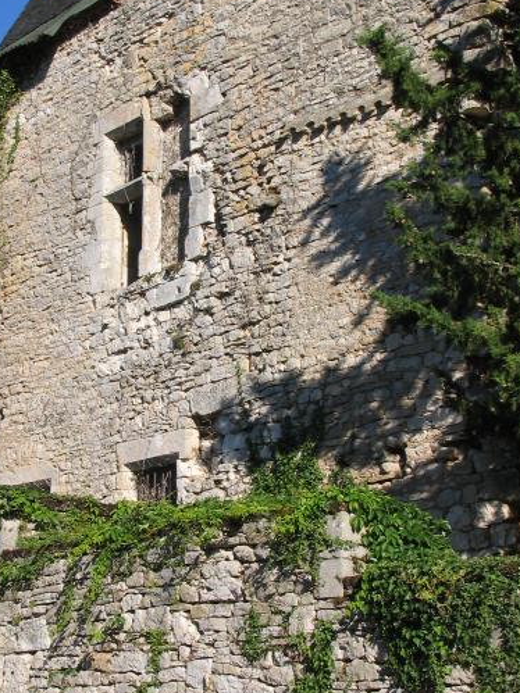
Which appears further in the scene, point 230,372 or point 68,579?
point 230,372

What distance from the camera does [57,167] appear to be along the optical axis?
50.2 ft

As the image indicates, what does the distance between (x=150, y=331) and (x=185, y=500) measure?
200 centimetres

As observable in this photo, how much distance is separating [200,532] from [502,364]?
7.50 ft

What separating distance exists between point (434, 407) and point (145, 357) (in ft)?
12.6

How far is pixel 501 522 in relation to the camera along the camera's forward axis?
378 inches

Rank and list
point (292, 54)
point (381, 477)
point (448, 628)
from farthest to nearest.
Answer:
point (292, 54) > point (381, 477) > point (448, 628)

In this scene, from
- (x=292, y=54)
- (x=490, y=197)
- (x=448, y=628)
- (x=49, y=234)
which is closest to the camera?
(x=448, y=628)

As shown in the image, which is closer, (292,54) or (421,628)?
(421,628)

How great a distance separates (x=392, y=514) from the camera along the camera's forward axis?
8166mm

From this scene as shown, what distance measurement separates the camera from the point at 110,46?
1490 centimetres

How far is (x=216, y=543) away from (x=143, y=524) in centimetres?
76

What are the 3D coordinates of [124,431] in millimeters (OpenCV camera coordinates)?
(-1366, 853, 13237)

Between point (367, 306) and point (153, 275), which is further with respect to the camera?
point (153, 275)

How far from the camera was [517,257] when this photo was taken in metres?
8.58

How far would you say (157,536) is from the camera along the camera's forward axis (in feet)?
30.2

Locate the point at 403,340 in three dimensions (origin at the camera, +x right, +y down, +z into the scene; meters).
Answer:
(1.16, -0.05, 10.70)

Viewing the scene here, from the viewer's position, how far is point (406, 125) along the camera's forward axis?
11.1 m

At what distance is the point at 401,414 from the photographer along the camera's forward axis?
10.5 metres

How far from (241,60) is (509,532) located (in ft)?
19.0

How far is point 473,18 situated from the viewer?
35.2 feet

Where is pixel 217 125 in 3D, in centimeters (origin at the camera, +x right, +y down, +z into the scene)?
(-42, -220, 1311)

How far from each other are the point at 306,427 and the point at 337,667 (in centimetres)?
361
